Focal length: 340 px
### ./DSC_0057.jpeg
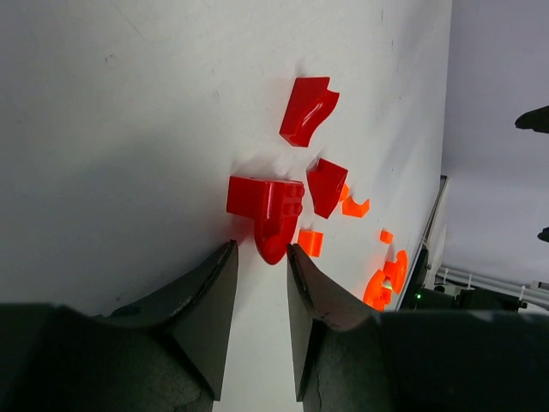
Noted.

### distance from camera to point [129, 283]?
111 millimetres.

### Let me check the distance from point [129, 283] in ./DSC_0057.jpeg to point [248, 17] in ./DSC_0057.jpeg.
111 millimetres.

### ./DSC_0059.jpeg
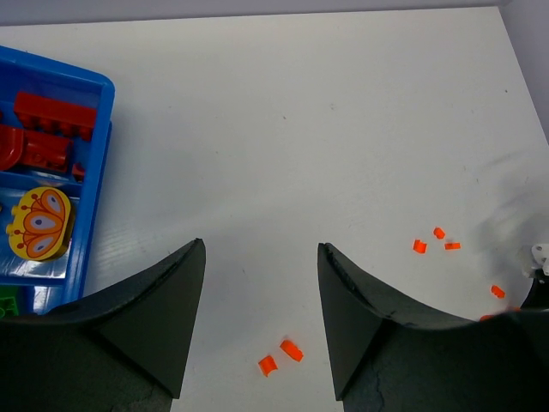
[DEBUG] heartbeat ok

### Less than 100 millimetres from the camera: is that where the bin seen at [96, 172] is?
No.

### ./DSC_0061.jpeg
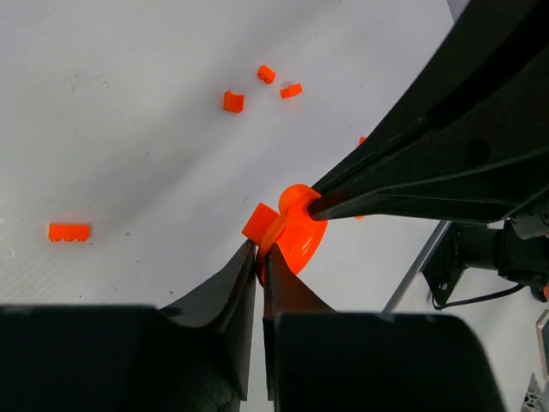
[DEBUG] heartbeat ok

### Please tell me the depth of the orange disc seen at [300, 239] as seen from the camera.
157 millimetres.

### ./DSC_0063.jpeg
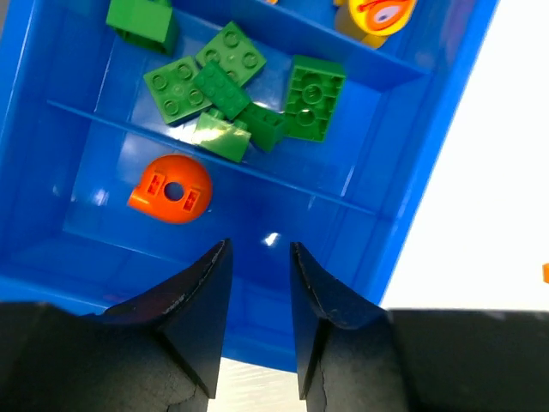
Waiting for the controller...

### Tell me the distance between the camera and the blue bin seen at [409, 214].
170 millimetres.

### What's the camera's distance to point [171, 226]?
235 millimetres.

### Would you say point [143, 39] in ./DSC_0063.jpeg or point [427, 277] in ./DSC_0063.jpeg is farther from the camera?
Point [427, 277] in ./DSC_0063.jpeg.

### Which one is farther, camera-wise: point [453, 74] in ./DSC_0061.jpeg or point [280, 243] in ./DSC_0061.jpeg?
Point [280, 243] in ./DSC_0061.jpeg.

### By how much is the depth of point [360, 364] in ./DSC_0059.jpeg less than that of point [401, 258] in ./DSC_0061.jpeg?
380 millimetres.

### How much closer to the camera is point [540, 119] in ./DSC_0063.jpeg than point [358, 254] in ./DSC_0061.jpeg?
144 millimetres.

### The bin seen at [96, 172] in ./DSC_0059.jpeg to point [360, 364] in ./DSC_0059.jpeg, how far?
255 millimetres.

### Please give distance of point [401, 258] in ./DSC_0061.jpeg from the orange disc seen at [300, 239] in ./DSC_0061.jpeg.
345 millimetres.

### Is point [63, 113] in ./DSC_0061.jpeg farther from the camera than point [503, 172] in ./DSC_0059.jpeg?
No.

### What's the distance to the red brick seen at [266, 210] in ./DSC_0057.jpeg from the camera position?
140 millimetres.

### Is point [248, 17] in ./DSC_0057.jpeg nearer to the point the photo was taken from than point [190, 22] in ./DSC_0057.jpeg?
No.

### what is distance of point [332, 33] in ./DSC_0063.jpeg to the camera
174 millimetres.

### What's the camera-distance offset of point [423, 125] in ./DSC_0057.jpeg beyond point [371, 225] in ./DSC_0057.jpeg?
112 millimetres.

